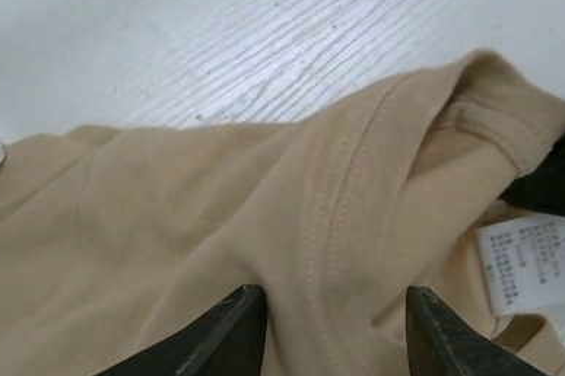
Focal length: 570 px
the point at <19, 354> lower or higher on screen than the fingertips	Lower.
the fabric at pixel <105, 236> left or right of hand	Left.
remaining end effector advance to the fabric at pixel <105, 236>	55 mm.
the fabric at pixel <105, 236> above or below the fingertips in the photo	Above.
